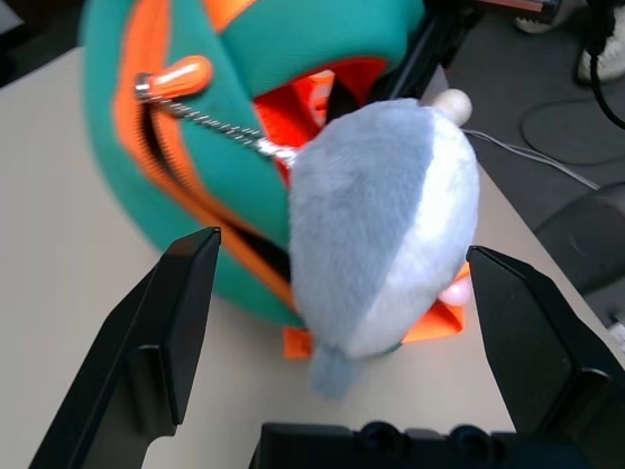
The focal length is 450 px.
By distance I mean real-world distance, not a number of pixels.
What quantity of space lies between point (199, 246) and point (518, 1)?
15.3 cm

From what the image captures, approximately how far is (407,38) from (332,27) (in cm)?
4.5

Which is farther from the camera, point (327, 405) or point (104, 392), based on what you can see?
point (327, 405)

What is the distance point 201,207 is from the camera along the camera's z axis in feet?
0.549

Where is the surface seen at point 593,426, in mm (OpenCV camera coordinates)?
(50, 35, 80)

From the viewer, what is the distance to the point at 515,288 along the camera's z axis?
10.2cm

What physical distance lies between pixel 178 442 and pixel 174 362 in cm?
32.4

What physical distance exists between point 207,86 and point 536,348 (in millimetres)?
128

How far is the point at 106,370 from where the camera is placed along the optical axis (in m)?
0.073

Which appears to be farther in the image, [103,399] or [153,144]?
[153,144]

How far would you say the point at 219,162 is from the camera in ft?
0.499

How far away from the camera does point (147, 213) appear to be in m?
0.175

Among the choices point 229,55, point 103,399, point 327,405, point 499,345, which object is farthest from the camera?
point 327,405

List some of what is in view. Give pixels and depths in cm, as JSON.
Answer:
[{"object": "zipper track", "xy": [147, 148], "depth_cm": 15.8}]

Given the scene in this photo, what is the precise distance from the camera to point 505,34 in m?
1.357

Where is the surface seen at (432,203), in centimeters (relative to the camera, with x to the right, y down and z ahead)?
(3.0, -0.8, 11.3)

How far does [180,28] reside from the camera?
0.163m

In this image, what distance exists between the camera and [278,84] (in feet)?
0.522
